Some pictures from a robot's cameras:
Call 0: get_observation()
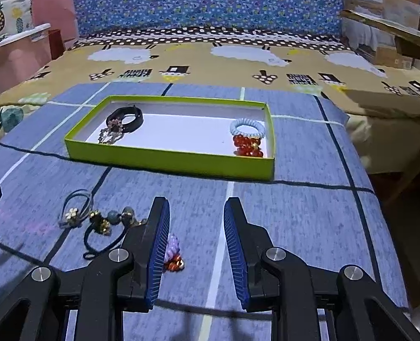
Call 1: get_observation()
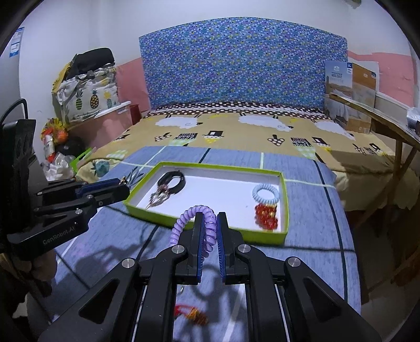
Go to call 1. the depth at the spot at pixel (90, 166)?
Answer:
Close to 68.9 centimetres.
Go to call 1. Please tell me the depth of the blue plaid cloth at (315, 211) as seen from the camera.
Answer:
That's 24.7 centimetres.
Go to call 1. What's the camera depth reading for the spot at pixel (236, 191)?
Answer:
31.5 centimetres, roughly.
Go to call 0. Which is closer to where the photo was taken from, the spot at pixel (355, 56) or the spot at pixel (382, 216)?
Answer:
It's the spot at pixel (382, 216).
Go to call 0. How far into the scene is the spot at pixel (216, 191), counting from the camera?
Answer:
Its depth is about 29.3 centimetres.
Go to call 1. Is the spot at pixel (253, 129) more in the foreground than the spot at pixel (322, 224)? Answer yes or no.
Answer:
No.
